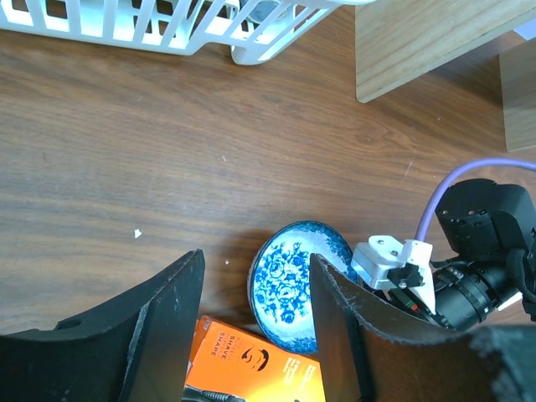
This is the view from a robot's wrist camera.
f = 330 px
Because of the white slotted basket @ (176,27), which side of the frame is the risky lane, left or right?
left
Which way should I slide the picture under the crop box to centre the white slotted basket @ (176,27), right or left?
right
